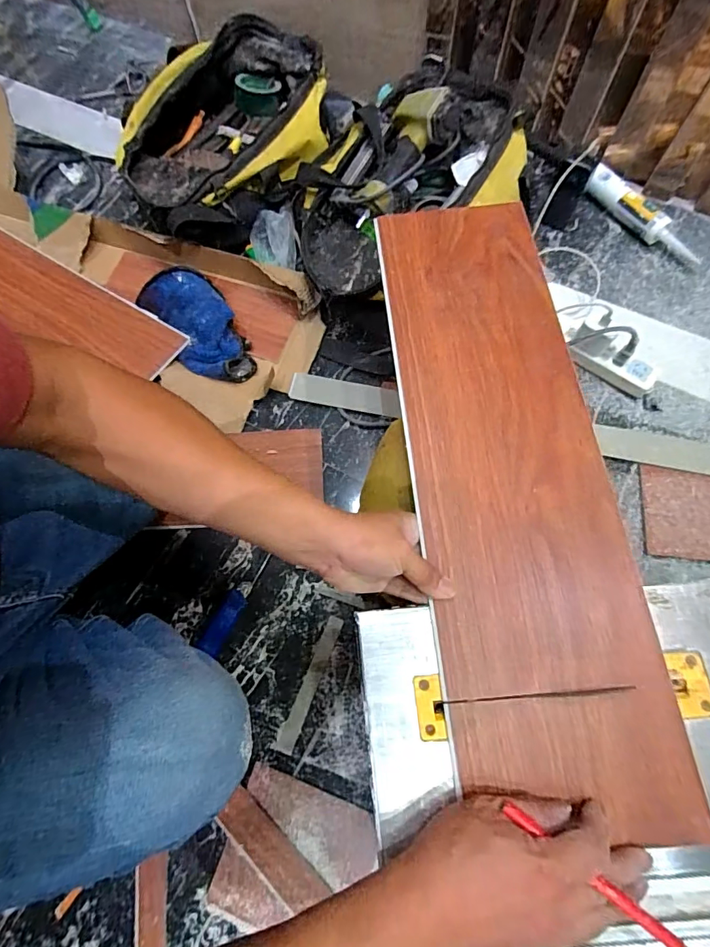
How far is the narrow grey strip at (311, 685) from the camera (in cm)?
65.3
